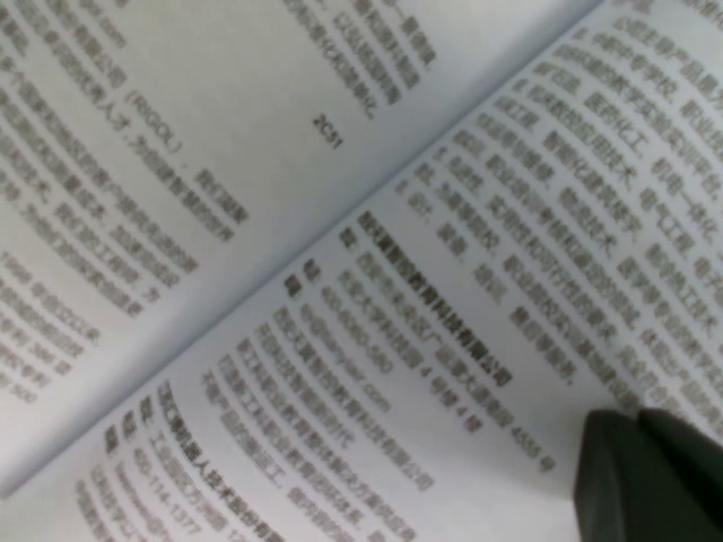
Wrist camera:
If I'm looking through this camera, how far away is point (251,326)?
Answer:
12.7 cm.
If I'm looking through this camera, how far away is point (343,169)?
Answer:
12.7 cm.
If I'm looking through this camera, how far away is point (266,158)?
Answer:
12.7 cm.
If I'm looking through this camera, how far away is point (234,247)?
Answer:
13.0 cm.
